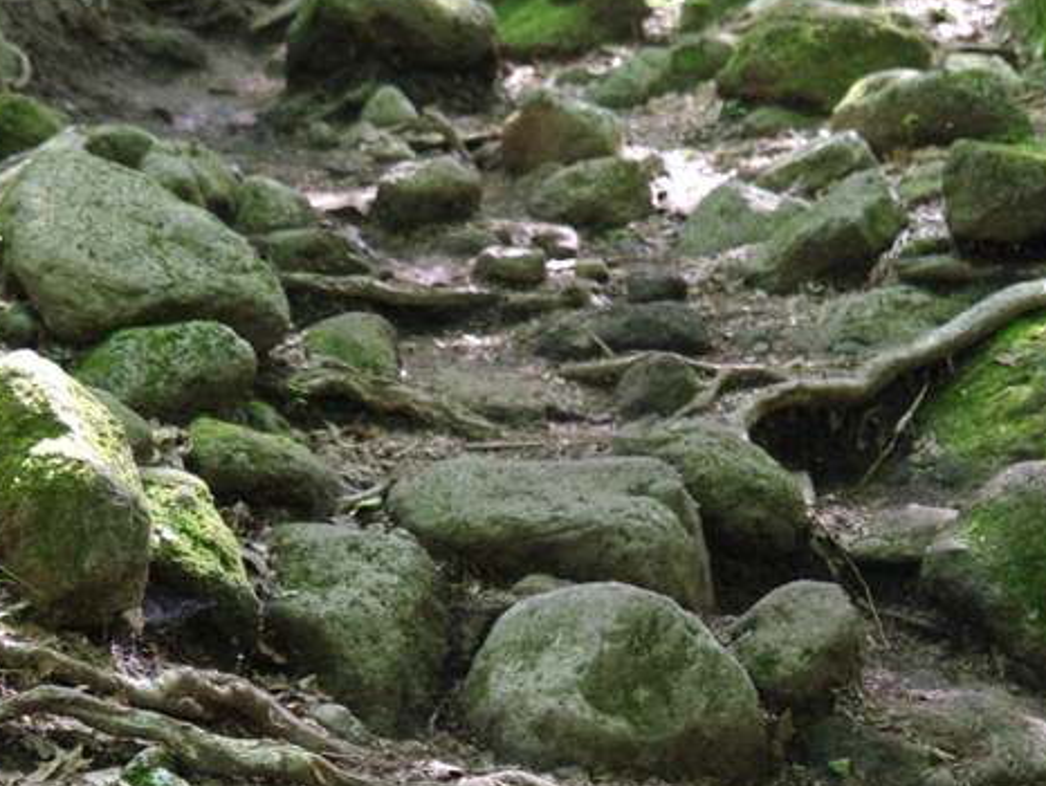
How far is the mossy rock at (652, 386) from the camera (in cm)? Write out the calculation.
Endpoints: (615, 387), (700, 387)
True size ≈ 14.8 cm
Size in pixels = 700 − 615 = 85 px
Focal length ≈ 4780 px
Depth = focal length × true size ÷ size in pixels = 4780 × 14.8 ÷ 85 = 832.3 cm
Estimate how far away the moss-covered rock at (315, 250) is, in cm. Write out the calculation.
Endpoints: (259, 250), (368, 256)
True size ≈ 21.8 cm
Size in pixels = √((368 − 259)² + (256 − 250)²) = 109 px
Depth = focal length × true size ÷ size in pixels = 4780 × 21.8 ÷ 109 = 956.0 cm
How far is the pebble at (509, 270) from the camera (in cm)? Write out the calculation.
Endpoints: (474, 264), (546, 270)
True size ≈ 14.1 cm
Size in pixels = √((546 − 474)² + (270 − 264)²) = 72 px
Depth = focal length × true size ÷ size in pixels = 4780 × 14.1 ÷ 72 = 936.1 cm
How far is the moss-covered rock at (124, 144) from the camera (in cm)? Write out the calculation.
Endpoints: (87, 132), (150, 152)
True size ≈ 16.8 cm
Size in pixels = √((150 − 87)² + (152 − 132)²) = 66 px
Depth = focal length × true size ÷ size in pixels = 4780 × 16.8 ÷ 66 = 1216.7 cm
